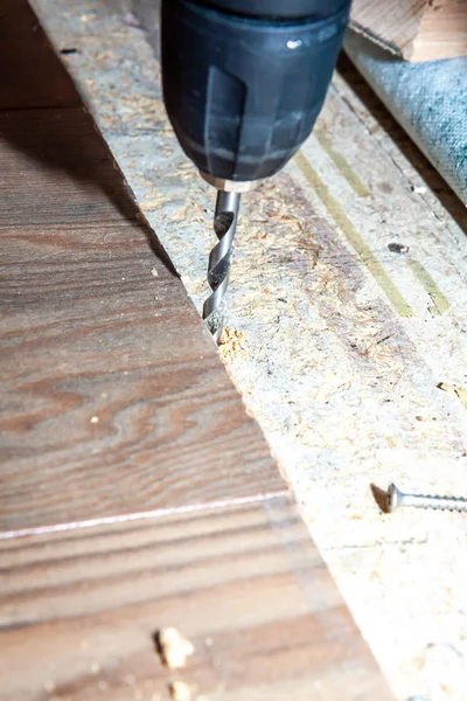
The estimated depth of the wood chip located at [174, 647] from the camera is 31.4cm.
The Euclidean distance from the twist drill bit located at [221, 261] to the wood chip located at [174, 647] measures 15.3cm.
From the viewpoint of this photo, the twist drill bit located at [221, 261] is 42.6cm away.
